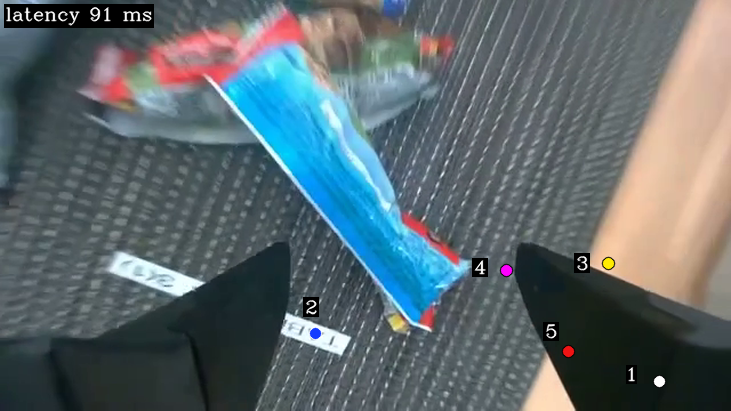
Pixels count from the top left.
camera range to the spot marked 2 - 166 millimetres
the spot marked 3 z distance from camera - 186 millimetres
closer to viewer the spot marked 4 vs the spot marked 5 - the spot marked 5
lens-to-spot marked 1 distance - 58 millimetres
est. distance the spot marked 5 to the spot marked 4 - 101 millimetres
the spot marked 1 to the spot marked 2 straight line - 131 millimetres
